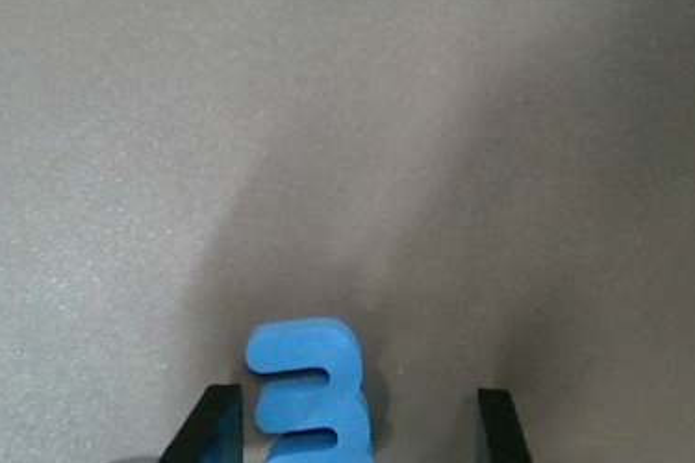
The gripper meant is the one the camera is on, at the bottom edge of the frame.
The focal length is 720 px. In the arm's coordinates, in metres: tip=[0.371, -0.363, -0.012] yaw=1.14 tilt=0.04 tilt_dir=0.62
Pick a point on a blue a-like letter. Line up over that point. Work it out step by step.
Blue a-like letter: at (319, 421)
Spot straight below the gripper: (357, 446)
Error right in the picture ≈ -0.007 m
Error up in the picture ≈ 0.011 m
Picture right, in the arm's axes = (cos(yaw), sin(yaw)) = (cos(1.14), sin(1.14)) = (0.418, 0.909)
Picture up, in the arm's axes = (-sin(yaw), cos(yaw)) = (-0.909, 0.418)
Move = error right * picture right + error up * picture up = -0.007 * (0.418, 0.909) + 0.011 * (-0.909, 0.418) = (-0.013, -0.002) m
Target = tip + move = (0.371, -0.363) + (-0.013, -0.002) = (0.358, -0.365) m
Distance to move = sqrt((-0.013)^2 + (-0.002)^2) = 0.013 m
Lined up to begin with (within 0.02 m)? 0.013 < 0.02, so yes
